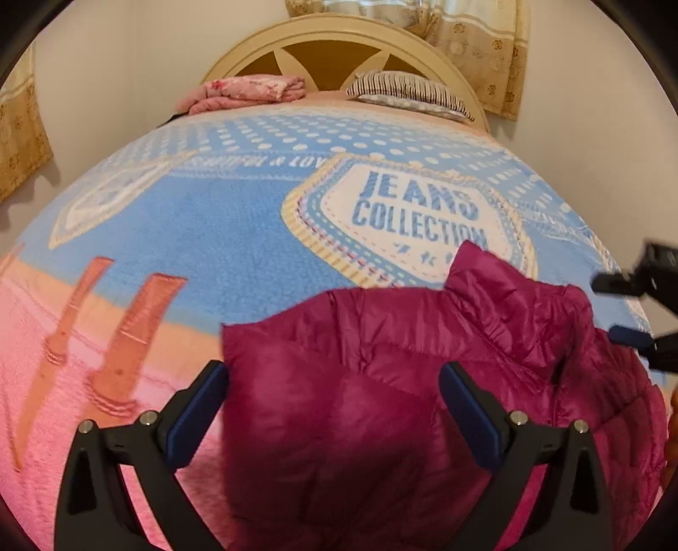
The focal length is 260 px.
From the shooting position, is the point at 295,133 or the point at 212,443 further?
the point at 295,133

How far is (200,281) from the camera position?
20.7cm

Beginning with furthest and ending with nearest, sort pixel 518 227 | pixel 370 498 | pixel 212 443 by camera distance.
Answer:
pixel 518 227
pixel 212 443
pixel 370 498

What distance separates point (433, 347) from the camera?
0.15m

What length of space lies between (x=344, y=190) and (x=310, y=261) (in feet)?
0.47

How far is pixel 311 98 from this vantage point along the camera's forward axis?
100.7 cm

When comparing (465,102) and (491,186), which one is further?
(465,102)

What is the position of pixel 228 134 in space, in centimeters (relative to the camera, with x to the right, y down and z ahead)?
(-25.4, -38.0, 52.4)

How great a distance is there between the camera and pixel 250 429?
0.350 feet

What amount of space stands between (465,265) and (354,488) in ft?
0.57

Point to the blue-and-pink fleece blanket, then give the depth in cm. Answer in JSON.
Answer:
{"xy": [212, 237], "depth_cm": 24.8}

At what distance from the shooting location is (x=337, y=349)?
0.14m

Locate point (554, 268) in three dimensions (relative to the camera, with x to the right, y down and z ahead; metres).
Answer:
(0.294, -0.027, 0.248)

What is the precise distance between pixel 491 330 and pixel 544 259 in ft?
0.67

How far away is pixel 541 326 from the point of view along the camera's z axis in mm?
146

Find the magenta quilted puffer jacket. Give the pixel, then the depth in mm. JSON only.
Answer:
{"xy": [382, 403], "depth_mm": 121}

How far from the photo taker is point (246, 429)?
0.352 feet

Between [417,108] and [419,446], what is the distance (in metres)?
1.25

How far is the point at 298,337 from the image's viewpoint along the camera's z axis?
0.14m
